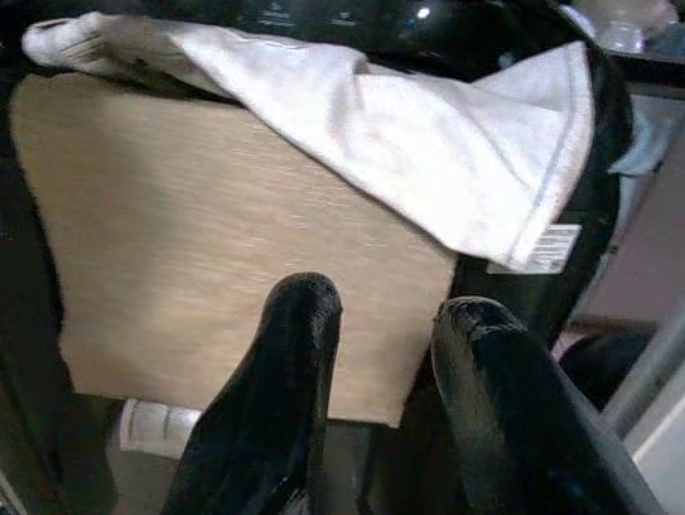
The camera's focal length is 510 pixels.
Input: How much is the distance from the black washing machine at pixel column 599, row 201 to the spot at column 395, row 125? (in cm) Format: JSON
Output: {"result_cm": 16.0}
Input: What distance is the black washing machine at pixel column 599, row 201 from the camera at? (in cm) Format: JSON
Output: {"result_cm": 36.5}
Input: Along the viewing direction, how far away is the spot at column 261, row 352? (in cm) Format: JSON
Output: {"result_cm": 7.3}
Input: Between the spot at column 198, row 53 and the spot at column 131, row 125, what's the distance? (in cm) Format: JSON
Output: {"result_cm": 7.1}
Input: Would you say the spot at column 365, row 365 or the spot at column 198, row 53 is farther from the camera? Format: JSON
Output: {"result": "spot at column 365, row 365"}
